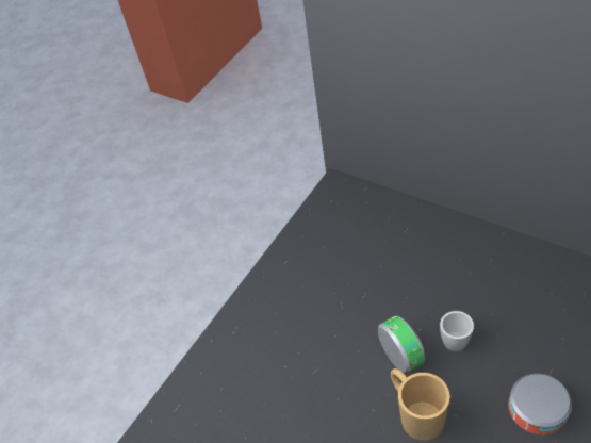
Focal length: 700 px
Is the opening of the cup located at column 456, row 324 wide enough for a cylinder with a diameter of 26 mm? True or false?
true
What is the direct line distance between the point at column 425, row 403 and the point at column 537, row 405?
161 mm
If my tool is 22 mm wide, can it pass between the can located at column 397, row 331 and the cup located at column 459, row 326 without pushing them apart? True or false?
true
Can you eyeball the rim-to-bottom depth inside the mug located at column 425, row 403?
77 mm
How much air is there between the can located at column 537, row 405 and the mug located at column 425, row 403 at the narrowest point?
93 mm
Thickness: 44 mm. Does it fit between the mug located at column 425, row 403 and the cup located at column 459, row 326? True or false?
true
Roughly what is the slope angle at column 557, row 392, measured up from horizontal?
0°
